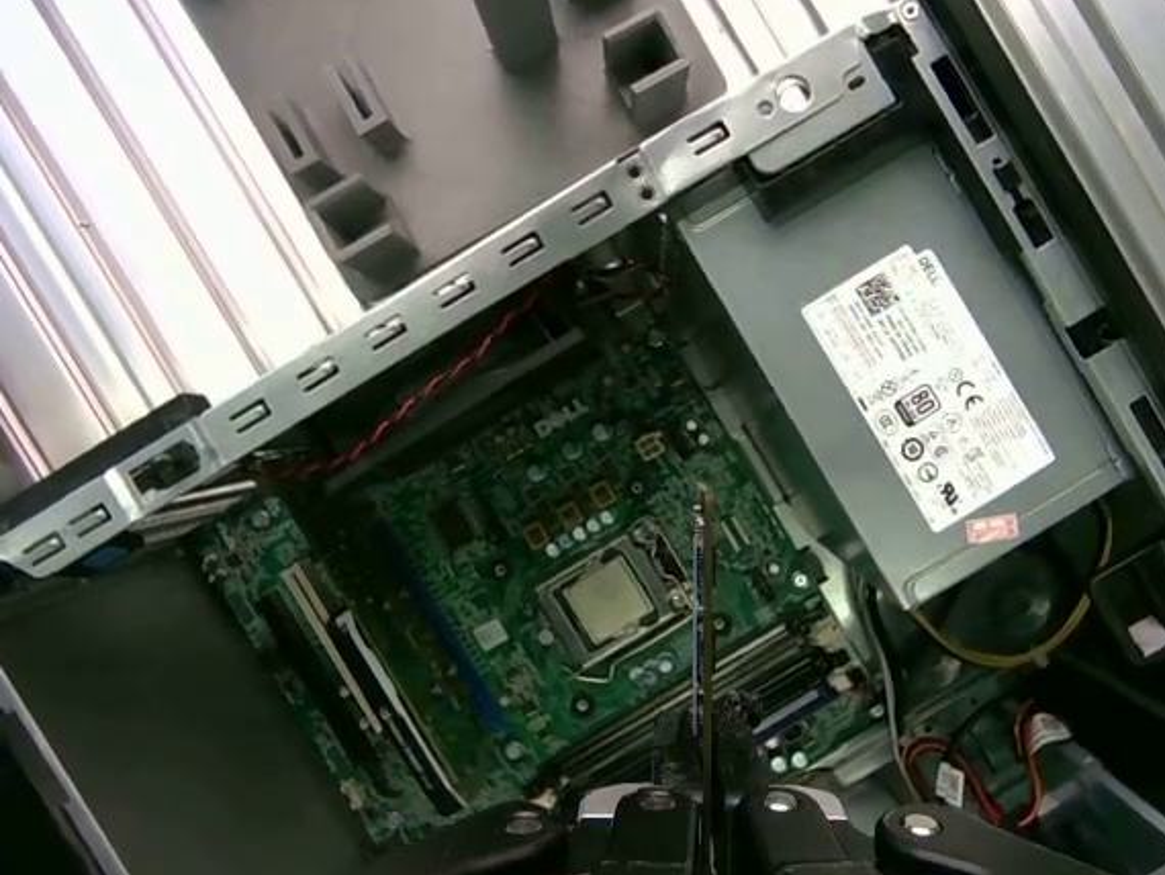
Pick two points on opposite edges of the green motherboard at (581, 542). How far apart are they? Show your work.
Real size ≈ 24.1 cm
Edges: (301, 715), (738, 446)
Apparent size = √((738 − 301)² + (715 − 446)²) = 513 px
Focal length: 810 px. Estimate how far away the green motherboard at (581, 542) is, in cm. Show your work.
Depth = focal length × real size / apparent size = 810 × 24.1 / 513 = 38.1 cm
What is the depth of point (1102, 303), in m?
0.226
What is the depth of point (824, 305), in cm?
23.7
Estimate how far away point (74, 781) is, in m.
0.243
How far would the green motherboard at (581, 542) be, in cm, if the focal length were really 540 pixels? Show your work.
Depth = focal length × real size / apparent size = 540 × 24.1 / 513 = 25.4 cm
